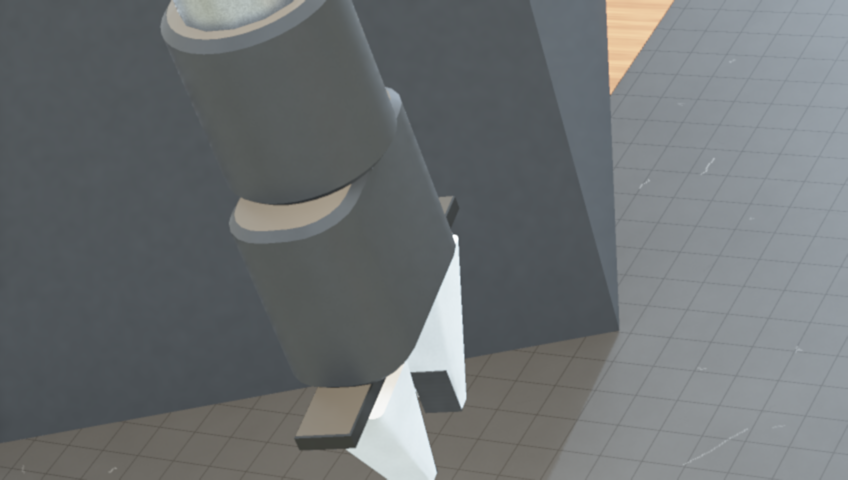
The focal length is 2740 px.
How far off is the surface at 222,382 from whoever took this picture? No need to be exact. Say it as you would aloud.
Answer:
one thousand one hundred seventy-six millimetres
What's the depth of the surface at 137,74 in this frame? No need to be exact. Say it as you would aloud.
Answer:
one thousand eighty-five millimetres
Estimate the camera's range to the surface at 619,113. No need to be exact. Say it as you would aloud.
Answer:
one thousand two hundred eighty-six millimetres
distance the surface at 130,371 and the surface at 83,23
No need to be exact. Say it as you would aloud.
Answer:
one hundred seventy-four millimetres
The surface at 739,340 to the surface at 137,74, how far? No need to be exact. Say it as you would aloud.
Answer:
two hundred sixty-nine millimetres
